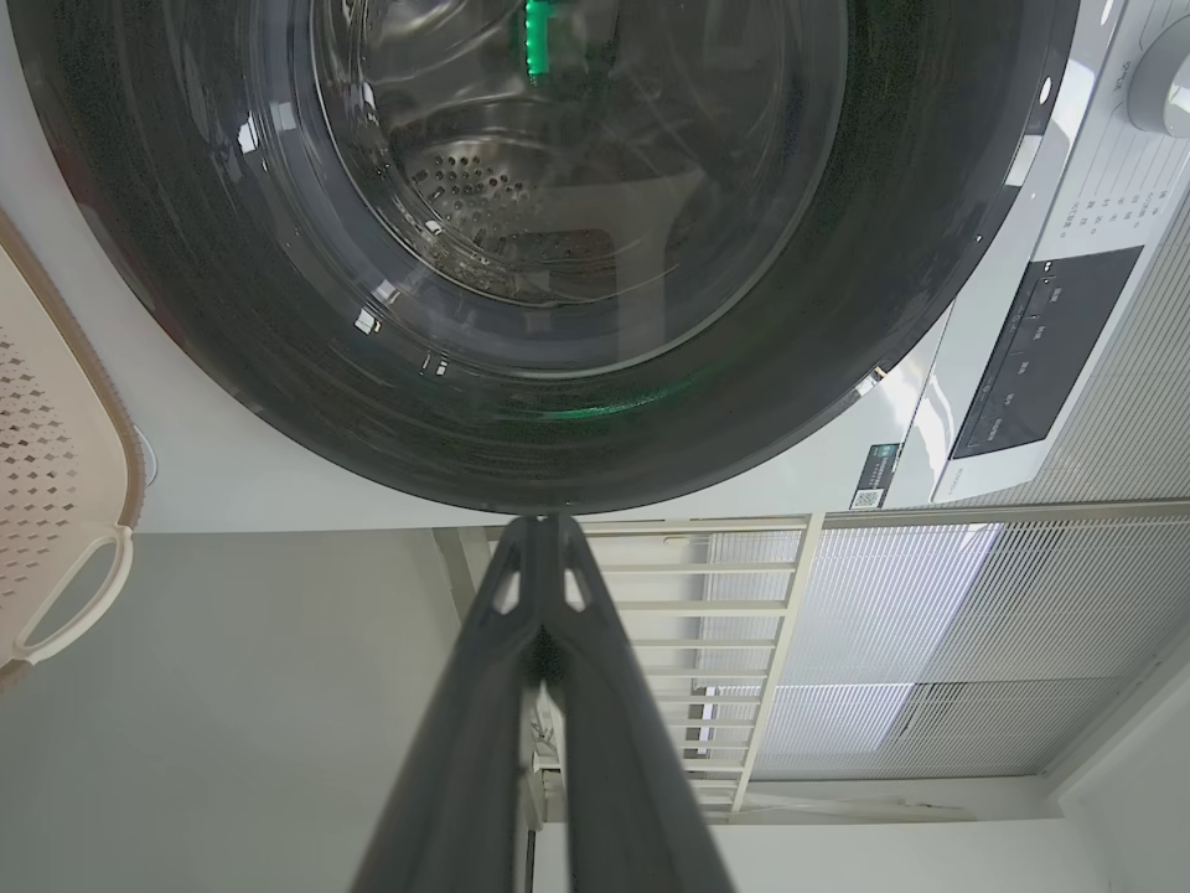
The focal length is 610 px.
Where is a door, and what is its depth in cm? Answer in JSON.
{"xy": [541, 311], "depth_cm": 42.5}
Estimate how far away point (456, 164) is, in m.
0.38
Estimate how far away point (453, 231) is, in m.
0.41
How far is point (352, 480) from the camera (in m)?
0.51
